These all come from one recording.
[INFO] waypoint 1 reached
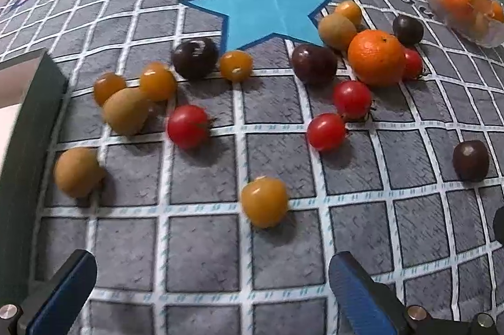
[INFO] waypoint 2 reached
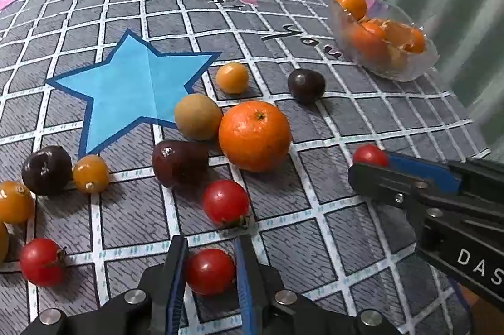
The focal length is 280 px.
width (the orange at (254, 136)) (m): 0.037
